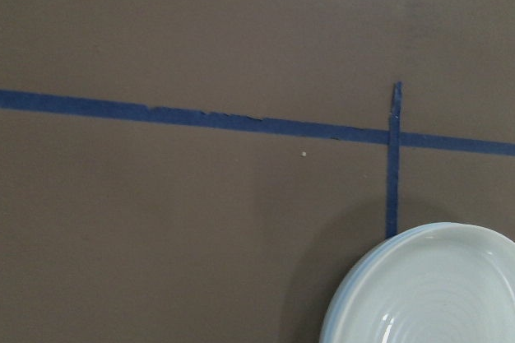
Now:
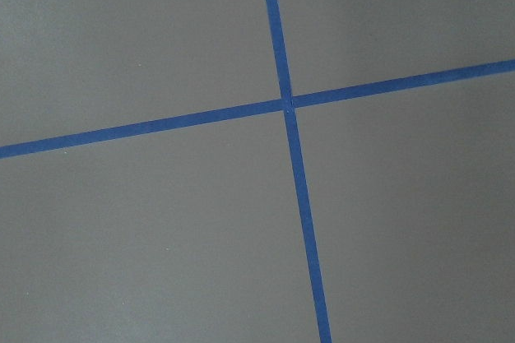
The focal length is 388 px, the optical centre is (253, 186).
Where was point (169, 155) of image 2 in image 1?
out of view
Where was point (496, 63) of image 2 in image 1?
[56, 93]
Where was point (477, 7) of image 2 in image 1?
[41, 2]
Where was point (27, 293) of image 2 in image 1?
out of view
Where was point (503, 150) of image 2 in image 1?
[44, 227]
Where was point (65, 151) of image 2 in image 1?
out of view
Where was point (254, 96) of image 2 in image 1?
out of view
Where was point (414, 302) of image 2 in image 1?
out of view
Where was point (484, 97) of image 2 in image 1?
[27, 139]
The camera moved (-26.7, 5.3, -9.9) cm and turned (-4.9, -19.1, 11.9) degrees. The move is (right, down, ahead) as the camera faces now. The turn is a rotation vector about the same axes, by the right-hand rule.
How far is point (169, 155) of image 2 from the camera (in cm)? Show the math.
Same point in image 1: out of view, so can't triangulate
Estimated depth: about 36.7 cm
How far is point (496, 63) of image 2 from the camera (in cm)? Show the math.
Same point in image 1: (56, 93)
Lens distortion: small
With the camera's turn undone = (56, 93) rotated by (4.9, 19.1, -11.9) degrees = (181, 96)
Shift in x = 181 - 496 = -315 px
Pixels from centre = 181 - 253 = -72 px
Depth = (focal length * move right - pixels from centre * move ahead) / shift = (388 * (-26.7) - (-72) * (-9.9)) / (-315) = (-10359.6 - 712.8) / (-315) = -11072.4 / (-315) = 35.2 cm
